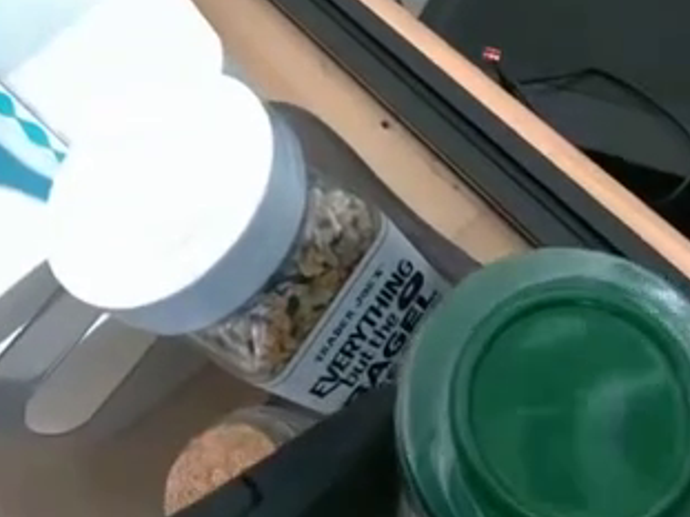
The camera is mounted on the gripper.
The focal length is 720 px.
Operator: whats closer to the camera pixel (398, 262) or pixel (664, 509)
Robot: pixel (664, 509)
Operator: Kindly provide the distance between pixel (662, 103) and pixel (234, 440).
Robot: 22in
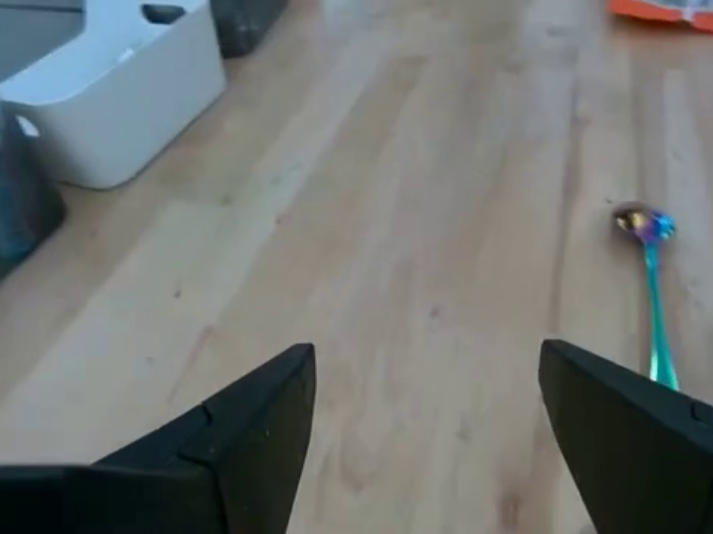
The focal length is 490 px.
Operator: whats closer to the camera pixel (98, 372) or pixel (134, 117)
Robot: pixel (98, 372)
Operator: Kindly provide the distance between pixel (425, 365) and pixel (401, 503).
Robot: 3in
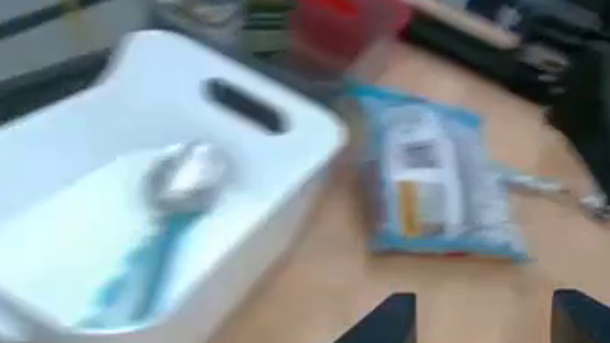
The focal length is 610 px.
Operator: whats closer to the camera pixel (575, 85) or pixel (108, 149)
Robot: pixel (575, 85)
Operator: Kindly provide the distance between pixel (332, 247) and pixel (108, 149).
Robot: 6in
